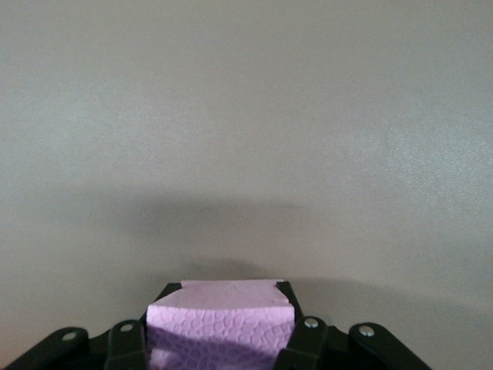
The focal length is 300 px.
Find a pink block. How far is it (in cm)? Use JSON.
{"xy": [212, 325], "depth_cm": 12.2}
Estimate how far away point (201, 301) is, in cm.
13.1
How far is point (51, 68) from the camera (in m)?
0.26
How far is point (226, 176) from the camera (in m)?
0.23
